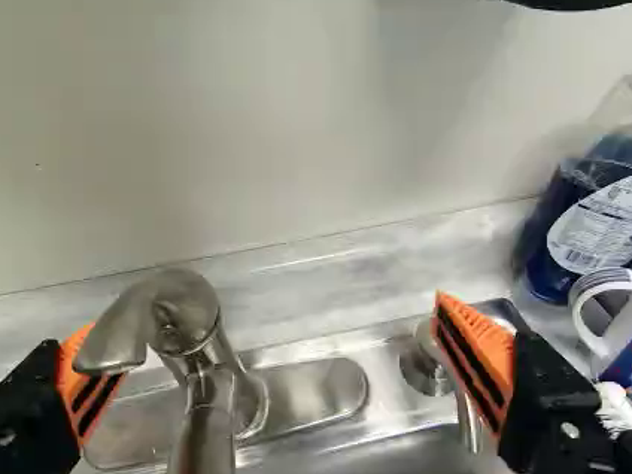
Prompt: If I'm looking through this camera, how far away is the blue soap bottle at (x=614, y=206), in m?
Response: 0.286

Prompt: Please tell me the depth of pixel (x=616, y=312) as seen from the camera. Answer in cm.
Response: 32.8

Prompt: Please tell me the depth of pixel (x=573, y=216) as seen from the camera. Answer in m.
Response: 0.311

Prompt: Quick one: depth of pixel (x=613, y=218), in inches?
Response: 11.5

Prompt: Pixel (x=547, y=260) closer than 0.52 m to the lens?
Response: Yep

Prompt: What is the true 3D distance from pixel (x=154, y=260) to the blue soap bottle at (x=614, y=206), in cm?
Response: 38.2

